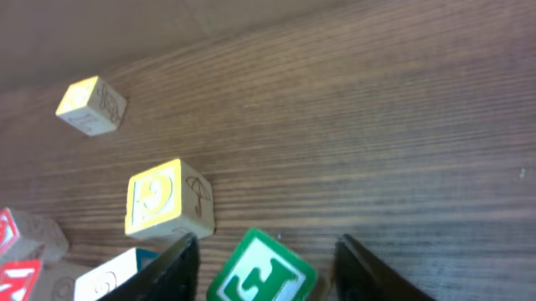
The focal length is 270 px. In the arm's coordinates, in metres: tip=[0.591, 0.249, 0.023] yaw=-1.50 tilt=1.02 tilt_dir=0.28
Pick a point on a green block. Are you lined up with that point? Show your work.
Green block: pixel (265, 274)
Spot straight below the gripper: (264, 249)
Gap right in the picture: about 0.000 m
Gap up in the picture: about -0.008 m
Picture right, in the arm's axes = (cos(yaw), sin(yaw)) = (cos(-1.50), sin(-1.50)) = (0.071, -0.997)
Picture up, in the arm's axes = (-sin(yaw), cos(yaw)) = (0.997, 0.071)
Move = gap right * picture right + gap up * picture up = 0.000 * (0.071, -0.997) + (-0.008) * (0.997, 0.071) = (-0.008, -0.001) m
New position = tip + move = (0.591, 0.249) + (-0.008, -0.001) = (0.583, 0.248) m
Distance to move = sqrt((-0.008)^2 + (-0.001)^2) = 0.008 m
Lined up (within 0.02 m)? 0.008 < 0.02, so yes
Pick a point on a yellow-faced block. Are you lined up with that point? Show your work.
Yellow-faced block: pixel (170, 206)
Spot straight below the gripper: (264, 249)
Gap right in the picture: about -0.044 m
Gap up in the picture: about 0.021 m
Picture right, in the arm's axes = (cos(yaw), sin(yaw)) = (cos(-1.50), sin(-1.50)) = (0.071, -0.997)
Picture up, in the arm's axes = (-sin(yaw), cos(yaw)) = (0.997, 0.071)
Move = gap right * picture right + gap up * picture up = -0.044 * (0.071, -0.997) + 0.021 * (0.997, 0.071) = (0.018, 0.045) m
New position = tip + move = (0.591, 0.249) + (0.018, 0.045) = (0.609, 0.294) m
Distance to move = sqrt(0.018^2 + 0.045^2) = 0.048 m
Lined up (within 0.02 m)? 0.048 >= 0.02, so no
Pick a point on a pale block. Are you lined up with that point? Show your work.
Pale block: pixel (92, 107)
Spot straight below the gripper: (264, 249)
Gap right in the picture: about -0.134 m
Gap up in the picture: about 0.107 m
Picture right, in the arm's axes = (cos(yaw), sin(yaw)) = (cos(-1.50), sin(-1.50)) = (0.071, -0.997)
Picture up, in the arm's axes = (-sin(yaw), cos(yaw)) = (0.997, 0.071)
Move = gap right * picture right + gap up * picture up = -0.134 * (0.071, -0.997) + 0.107 * (0.997, 0.071) = (0.097, 0.141) m
New position = tip + move = (0.591, 0.249) + (0.097, 0.141) = (0.688, 0.390) m
Distance to move = sqrt(0.097^2 + 0.141^2) = 0.171 m
Lined up (within 0.02 m)? 0.171 >= 0.02, so no
